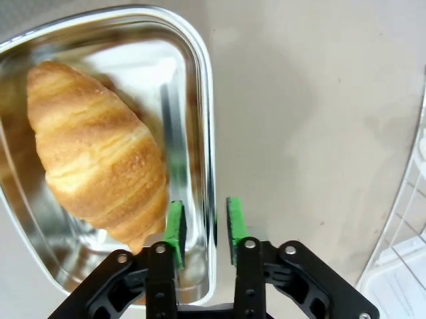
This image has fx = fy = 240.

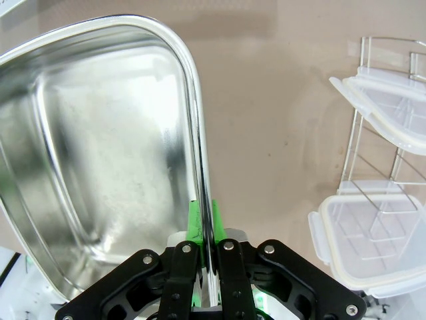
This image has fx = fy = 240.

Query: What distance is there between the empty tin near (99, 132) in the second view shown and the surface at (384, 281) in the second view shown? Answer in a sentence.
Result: In the real scene, the empty tin near (99, 132) in the second view shown and the surface at (384, 281) in the second view shown are separated by 0.352 m, point to point.
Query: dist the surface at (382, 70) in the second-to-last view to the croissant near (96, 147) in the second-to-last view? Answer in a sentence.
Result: The surface at (382, 70) in the second-to-last view and the croissant near (96, 147) in the second-to-last view sit about 0.194 m from each other.
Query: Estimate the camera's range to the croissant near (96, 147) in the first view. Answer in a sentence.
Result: The photo places the croissant near (96, 147) in the first view at a depth of 0.110 m.
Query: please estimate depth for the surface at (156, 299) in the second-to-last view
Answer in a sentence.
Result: The camera sees the surface at (156, 299) in the second-to-last view at a depth of 0.073 m.
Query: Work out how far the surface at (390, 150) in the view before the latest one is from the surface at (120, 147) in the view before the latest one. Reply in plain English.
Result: Straight-line distance, the surface at (390, 150) in the view before the latest one to the surface at (120, 147) in the view before the latest one: 0.205 m.
